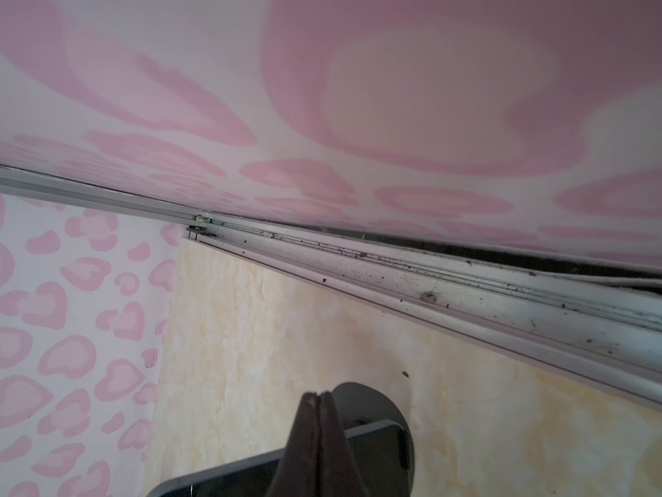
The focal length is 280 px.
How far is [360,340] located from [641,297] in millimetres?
171

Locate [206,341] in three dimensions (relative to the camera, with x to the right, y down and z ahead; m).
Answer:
(-0.185, 0.129, 0.400)

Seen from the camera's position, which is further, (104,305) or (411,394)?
(104,305)

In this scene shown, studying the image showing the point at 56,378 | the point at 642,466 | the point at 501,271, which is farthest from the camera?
the point at 56,378

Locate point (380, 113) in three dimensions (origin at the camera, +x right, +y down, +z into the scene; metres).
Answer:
(0.011, -0.028, 0.062)

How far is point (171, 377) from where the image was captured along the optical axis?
0.467 metres

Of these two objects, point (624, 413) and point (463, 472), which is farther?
point (463, 472)

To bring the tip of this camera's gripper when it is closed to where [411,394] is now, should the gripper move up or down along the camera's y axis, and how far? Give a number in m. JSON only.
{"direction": "down", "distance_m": 0.048}

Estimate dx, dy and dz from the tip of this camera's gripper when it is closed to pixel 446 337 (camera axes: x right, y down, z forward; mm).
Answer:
(84, 6, 99)

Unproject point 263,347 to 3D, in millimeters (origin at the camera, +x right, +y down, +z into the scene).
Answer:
(-79, 107, 316)

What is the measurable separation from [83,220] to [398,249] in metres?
0.479

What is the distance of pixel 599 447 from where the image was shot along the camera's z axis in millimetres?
146

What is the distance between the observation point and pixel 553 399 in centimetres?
15.8

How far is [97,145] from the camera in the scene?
144 mm

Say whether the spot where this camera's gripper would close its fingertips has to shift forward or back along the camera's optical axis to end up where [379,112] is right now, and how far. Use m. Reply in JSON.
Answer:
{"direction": "back", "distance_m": 0.032}

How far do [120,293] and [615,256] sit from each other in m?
0.611

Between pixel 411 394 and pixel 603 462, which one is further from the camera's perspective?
pixel 411 394

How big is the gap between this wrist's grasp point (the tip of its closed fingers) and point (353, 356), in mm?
150

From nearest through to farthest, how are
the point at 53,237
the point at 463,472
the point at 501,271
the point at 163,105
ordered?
1. the point at 163,105
2. the point at 463,472
3. the point at 501,271
4. the point at 53,237

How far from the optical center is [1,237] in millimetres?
354

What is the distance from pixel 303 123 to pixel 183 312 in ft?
1.567

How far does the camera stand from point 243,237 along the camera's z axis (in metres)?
0.449

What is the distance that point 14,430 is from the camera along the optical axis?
391mm

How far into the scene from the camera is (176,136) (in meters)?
0.104

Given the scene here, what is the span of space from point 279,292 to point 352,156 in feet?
0.779

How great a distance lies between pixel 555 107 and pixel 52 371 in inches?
25.04

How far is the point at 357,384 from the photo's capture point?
233 mm
